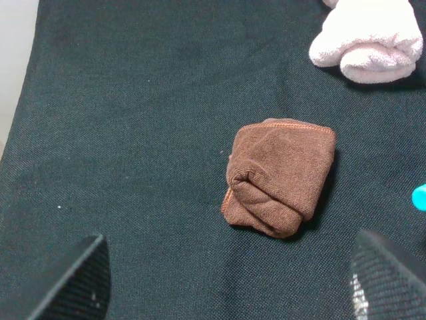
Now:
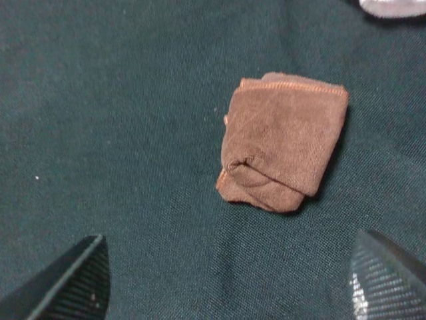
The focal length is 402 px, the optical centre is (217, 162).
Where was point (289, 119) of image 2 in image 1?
[285, 150]
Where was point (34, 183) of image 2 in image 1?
[56, 211]
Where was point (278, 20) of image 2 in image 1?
[275, 87]
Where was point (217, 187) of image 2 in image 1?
[222, 209]
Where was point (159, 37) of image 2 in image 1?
[176, 99]
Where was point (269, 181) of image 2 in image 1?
[269, 198]
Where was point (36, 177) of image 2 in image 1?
[59, 207]
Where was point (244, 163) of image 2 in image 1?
[246, 179]
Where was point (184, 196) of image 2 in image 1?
[191, 223]
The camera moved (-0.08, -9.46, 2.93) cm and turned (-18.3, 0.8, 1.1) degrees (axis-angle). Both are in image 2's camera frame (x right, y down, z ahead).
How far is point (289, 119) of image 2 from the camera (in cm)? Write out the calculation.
Match in image 1: (285, 150)
Lens distortion: small
Without the rotation = (285, 150) rotated by (18.3, -0.8, -1.1) degrees = (282, 14)
Shift in y = 14 - 119 = -105 px
Pixels from centre = 14 - 162 = -148 px
Depth = (focal length * move down - pixels from centre * move ahead) / shift = (402 * (-9.46) - (-148) * 2.93) / (-105) = (-3802.92 - (-433.64)) / (-105) = -3369.28 / (-105) = 32.1 cm
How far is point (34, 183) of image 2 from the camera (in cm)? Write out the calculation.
Match in image 1: (56, 211)
Lens distortion: small
Without the rotation = (56, 211) rotated by (18.3, -0.8, -1.1) degrees = (47, 84)
Shift in y = 84 - 183 = -99 px
Pixels from centre = 84 - 162 = -78 px
Depth = (focal length * move down - pixels from centre * move ahead) / shift = (402 * (-9.46) - (-78) * 2.93) / (-99) = (-3802.92 - (-228.54)) / (-99) = -3574.38 / (-99) = 36.1 cm
